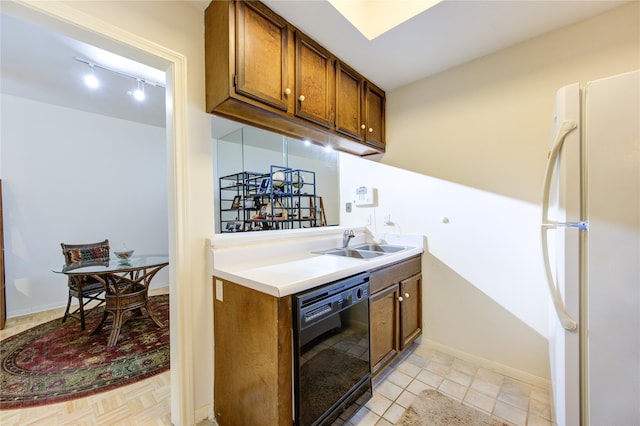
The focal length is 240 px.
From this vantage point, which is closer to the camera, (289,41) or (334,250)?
(289,41)

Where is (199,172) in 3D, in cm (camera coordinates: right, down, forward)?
(-74, -25, 150)

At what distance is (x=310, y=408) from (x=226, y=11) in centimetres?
210

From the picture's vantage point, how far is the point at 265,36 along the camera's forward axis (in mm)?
1472

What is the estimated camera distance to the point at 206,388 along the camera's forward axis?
5.01 ft

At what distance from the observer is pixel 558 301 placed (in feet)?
3.54

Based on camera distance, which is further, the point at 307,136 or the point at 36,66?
the point at 36,66

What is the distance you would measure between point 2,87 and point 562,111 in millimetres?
5162

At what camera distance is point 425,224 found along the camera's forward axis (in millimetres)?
2346

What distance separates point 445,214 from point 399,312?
3.18 ft

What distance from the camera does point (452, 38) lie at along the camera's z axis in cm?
179

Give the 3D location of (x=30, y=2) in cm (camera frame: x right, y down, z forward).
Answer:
(-120, -87, 101)

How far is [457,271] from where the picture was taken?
2.17 meters

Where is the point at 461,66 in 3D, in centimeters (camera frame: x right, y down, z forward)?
(123, -127, 212)

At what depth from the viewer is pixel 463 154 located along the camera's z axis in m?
2.12

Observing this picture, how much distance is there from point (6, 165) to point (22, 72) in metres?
1.31

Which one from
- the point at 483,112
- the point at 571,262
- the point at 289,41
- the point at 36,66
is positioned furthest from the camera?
the point at 36,66

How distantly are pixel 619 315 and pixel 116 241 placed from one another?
5225 millimetres

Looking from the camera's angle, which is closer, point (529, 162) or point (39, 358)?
point (529, 162)

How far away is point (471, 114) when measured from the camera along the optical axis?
208 centimetres

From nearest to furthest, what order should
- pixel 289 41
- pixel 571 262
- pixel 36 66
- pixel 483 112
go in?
pixel 571 262 < pixel 289 41 < pixel 483 112 < pixel 36 66

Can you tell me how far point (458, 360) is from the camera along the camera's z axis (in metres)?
2.12

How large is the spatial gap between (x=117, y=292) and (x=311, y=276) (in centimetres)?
241
